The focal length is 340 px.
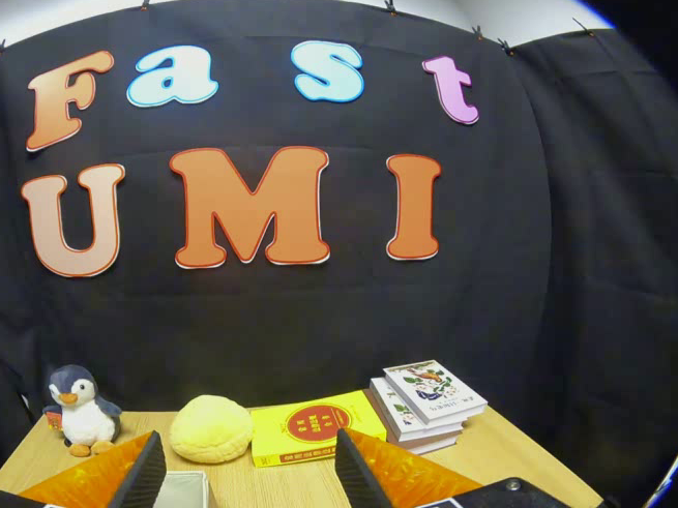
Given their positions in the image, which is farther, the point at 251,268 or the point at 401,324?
the point at 401,324

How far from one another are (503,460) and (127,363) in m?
0.935

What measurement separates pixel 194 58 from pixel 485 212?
94.1 cm

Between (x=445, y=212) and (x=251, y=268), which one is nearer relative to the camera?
(x=251, y=268)

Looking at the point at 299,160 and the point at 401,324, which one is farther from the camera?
the point at 401,324

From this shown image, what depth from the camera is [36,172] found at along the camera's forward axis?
24.01 inches

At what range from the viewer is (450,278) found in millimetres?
936

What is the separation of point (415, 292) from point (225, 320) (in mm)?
506

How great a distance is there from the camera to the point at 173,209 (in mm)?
714

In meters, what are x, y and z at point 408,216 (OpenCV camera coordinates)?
(0.185, -0.114, 0.880)

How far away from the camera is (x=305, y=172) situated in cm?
78.8

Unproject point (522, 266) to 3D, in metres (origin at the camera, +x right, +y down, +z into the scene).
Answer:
(0.604, 0.022, 0.992)

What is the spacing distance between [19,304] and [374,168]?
1.050 m

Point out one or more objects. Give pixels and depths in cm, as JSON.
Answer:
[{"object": "plush penguin", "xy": [83, 409], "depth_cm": 42.8}]

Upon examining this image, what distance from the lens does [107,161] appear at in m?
0.665

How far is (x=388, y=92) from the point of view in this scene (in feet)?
2.779

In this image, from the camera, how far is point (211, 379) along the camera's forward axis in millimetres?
756

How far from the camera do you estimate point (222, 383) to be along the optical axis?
765 millimetres
